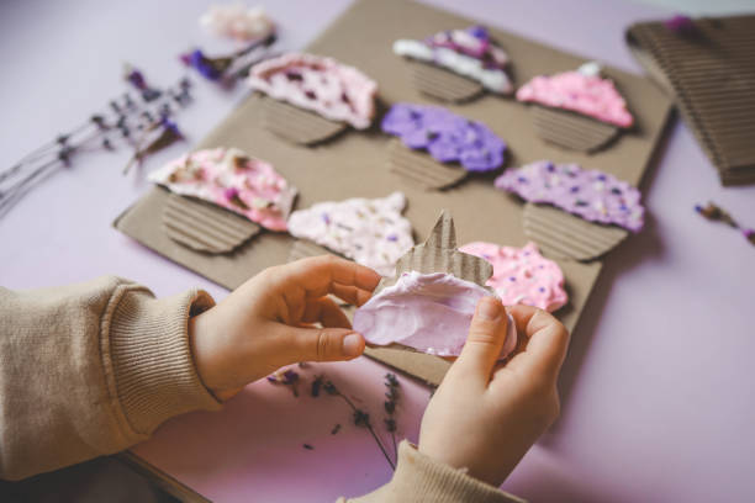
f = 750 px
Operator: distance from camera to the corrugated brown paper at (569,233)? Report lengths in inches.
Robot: 16.1 inches
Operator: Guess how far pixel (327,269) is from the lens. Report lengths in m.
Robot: 0.335 metres
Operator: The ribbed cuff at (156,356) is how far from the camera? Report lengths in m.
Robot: 0.319 metres
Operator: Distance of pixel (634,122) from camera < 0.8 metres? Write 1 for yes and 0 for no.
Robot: 1
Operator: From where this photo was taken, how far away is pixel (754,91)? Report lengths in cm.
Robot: 47.8 centimetres
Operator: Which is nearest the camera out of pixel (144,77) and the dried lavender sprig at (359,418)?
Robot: The dried lavender sprig at (359,418)
